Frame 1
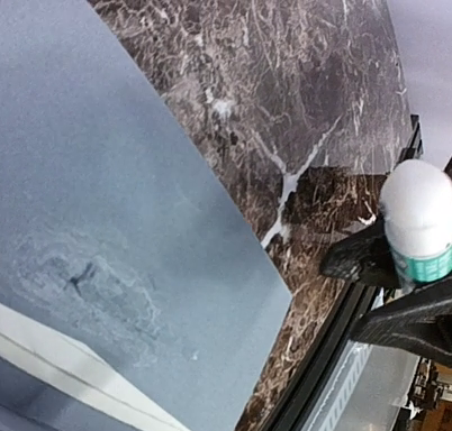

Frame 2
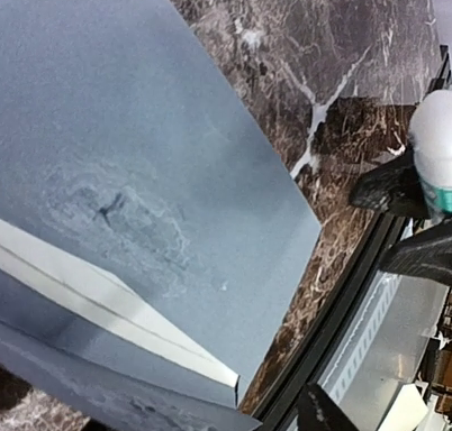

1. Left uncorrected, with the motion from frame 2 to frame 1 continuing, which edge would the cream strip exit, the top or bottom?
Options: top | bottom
bottom
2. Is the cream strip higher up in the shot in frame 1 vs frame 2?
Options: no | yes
no
